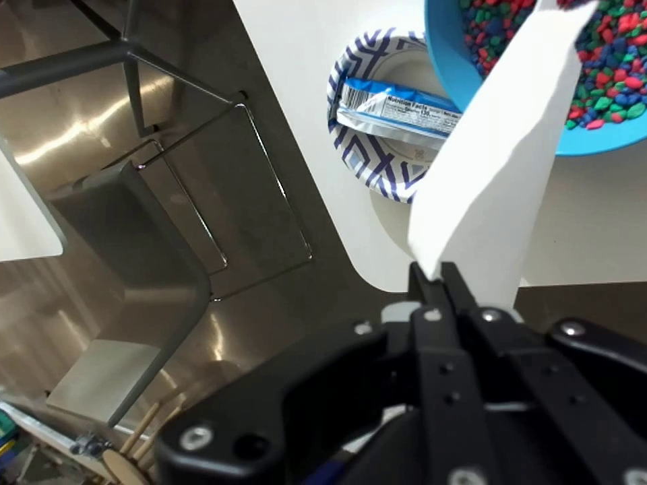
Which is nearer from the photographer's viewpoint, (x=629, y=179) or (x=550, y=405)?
(x=550, y=405)

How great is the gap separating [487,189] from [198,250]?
71.37 inches

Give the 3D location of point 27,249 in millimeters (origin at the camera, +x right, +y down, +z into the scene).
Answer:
(-656, 16, 1128)

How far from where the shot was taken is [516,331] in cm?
11.8

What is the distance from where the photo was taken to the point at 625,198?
36.8 centimetres

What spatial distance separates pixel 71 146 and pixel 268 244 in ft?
3.175

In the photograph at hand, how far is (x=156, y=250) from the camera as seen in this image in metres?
1.131

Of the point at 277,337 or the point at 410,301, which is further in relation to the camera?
the point at 277,337

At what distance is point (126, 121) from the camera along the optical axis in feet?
5.704

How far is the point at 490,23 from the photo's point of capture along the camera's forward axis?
1.058ft

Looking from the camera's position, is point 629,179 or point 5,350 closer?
point 629,179

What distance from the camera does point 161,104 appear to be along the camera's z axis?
1.617 metres

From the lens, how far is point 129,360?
1.016m

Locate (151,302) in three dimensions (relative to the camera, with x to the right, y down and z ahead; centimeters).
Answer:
(-41.1, 14.3, 119.9)

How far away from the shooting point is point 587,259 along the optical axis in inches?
15.96

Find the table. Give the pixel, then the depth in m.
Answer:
(633, 230), 0.375 m

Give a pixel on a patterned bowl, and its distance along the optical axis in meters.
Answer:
(371,169), 0.441 meters

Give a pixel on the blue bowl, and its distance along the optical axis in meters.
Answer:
[621,137], 0.282 meters

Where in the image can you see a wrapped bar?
(401, 111)

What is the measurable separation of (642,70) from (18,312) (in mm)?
3588

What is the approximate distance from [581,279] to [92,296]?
8.096 ft
